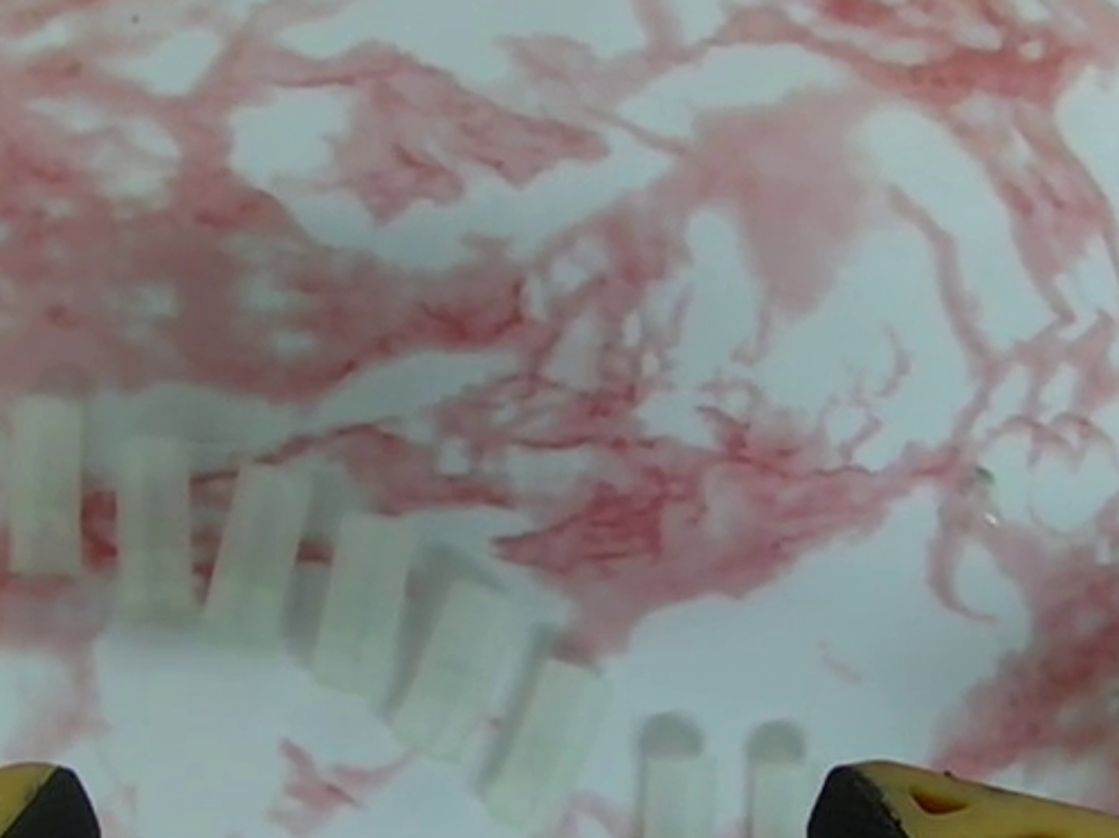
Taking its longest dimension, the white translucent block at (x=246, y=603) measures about 3.7 cm.
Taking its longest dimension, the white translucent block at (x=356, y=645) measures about 3.7 cm.
